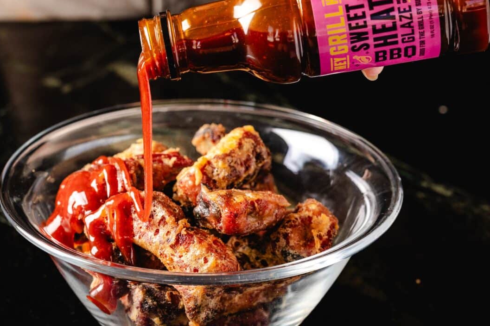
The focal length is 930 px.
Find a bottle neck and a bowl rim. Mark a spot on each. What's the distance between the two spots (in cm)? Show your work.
Bottle neck: pixel (159, 47), depth: about 53.9 cm
Bowl rim: pixel (225, 276), depth: about 48.1 cm
Difference across the image: about 13.0 cm
Depth difference = 53.9 - 48.1 = 5.8 cm
Total distance = sqrt(difference across the image^2 + depth difference^2) = sqrt(13.0^2 + 5.8^2) = 14.2 cm
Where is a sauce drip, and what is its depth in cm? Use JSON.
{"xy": [145, 132], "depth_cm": 56.0}
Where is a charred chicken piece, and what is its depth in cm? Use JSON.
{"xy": [289, 237], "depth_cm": 55.6}
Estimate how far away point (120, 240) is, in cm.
54.3
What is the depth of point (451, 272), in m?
0.651
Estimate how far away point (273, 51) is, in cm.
53.5
